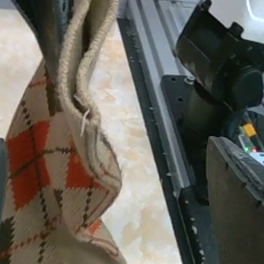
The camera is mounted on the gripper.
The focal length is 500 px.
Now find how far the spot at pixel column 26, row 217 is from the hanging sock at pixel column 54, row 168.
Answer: 37 millimeters
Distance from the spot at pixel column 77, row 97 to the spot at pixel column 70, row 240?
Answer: 95 millimeters
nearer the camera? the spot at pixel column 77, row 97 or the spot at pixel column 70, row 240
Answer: The spot at pixel column 77, row 97
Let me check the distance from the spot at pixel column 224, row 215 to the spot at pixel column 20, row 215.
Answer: 130 millimeters
